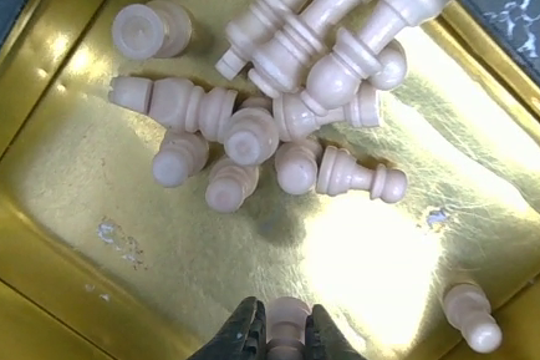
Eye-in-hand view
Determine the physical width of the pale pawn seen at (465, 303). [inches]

around 0.5 in

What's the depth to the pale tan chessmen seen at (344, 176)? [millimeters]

around 166 mm

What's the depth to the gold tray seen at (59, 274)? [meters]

around 0.198 m

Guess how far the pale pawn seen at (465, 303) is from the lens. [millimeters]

around 184 mm

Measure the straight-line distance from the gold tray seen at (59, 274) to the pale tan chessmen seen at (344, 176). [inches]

around 4.4 in

